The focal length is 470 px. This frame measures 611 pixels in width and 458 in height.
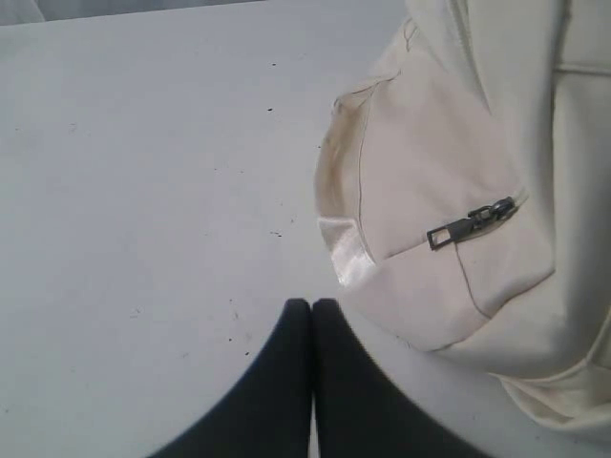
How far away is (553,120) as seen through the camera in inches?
5.54

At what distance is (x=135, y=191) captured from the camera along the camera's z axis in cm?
36.2

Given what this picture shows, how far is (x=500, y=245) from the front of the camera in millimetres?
189

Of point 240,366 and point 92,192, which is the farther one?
point 92,192

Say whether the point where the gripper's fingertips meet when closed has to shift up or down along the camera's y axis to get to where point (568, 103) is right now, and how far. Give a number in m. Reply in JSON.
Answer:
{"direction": "up", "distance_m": 0.062}

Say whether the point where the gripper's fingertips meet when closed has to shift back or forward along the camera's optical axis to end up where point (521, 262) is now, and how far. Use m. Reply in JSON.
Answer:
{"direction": "forward", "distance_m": 0.056}

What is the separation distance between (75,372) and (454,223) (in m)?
0.208

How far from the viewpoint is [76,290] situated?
293 mm

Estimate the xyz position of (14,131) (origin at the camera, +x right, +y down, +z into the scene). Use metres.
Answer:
(-0.274, -0.072, 0.450)

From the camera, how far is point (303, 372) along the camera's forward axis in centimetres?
8.3

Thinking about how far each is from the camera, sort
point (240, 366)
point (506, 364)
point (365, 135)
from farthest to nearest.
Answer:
point (365, 135), point (240, 366), point (506, 364)

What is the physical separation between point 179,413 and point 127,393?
0.031 m

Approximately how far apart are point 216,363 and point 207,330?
0.070 ft

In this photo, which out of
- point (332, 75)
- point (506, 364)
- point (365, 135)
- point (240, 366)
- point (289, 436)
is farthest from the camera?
point (332, 75)

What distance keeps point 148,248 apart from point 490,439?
0.226 metres

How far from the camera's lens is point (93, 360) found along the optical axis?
0.836 feet

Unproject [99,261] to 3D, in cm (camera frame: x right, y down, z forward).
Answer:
(-13.4, 3.6, 31.0)

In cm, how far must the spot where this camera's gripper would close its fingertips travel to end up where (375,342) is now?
13.8

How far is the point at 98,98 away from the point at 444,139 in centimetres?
37.4

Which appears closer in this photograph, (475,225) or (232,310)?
(475,225)

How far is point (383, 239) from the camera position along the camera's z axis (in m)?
0.242

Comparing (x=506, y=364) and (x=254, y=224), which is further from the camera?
(x=254, y=224)

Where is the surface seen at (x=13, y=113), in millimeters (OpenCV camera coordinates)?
(-292, -95, 479)

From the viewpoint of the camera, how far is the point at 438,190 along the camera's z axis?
23.4 cm

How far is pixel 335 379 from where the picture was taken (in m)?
0.080

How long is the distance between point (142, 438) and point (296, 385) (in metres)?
0.180

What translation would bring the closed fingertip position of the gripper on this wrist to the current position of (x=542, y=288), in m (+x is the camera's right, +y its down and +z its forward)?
(0.081, -0.004, 0.046)
